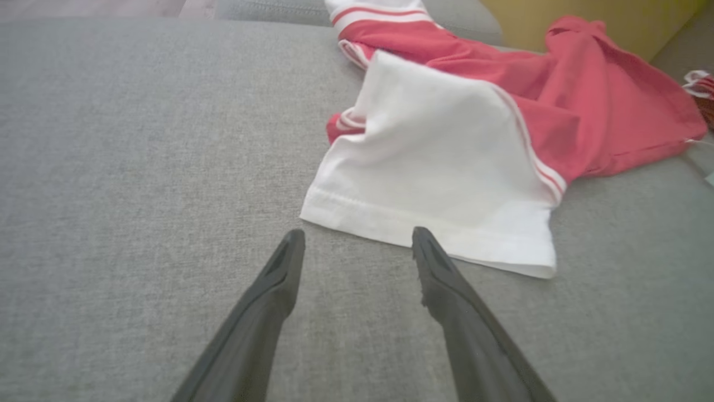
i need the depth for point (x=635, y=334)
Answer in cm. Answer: About 13.4 cm
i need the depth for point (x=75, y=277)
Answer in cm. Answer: About 10.4 cm
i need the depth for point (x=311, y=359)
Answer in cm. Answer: About 10.4 cm
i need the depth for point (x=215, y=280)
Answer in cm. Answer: About 11.3 cm
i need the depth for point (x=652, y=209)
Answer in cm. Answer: About 18.6 cm
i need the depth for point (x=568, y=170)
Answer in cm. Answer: About 16.5 cm
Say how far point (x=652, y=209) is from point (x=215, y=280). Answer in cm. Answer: About 28.4 cm
